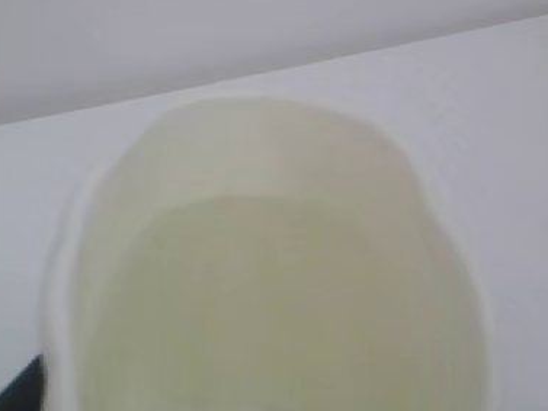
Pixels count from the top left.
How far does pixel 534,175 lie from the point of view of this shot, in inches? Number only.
13.6

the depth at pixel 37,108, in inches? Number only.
14.1

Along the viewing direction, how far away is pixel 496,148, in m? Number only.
0.364

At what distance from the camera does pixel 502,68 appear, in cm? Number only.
46.1

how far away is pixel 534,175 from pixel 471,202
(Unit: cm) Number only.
4.7

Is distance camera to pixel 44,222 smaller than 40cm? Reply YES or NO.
YES.

